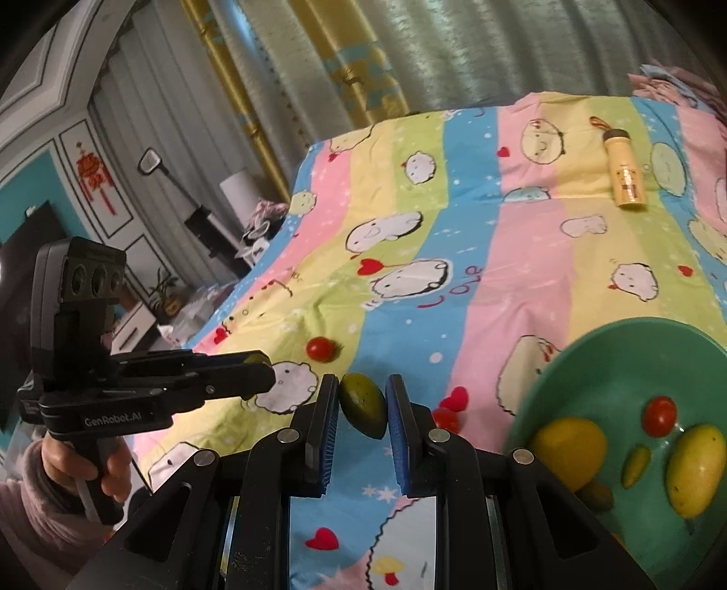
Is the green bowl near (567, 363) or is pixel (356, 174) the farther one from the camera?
pixel (356, 174)

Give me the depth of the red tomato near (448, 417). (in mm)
195 mm

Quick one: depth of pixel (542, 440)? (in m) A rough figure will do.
0.13 m

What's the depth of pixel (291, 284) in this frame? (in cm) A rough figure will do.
52 cm

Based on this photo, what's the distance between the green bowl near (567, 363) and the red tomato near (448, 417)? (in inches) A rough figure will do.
4 in

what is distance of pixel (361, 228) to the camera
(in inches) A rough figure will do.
23 in

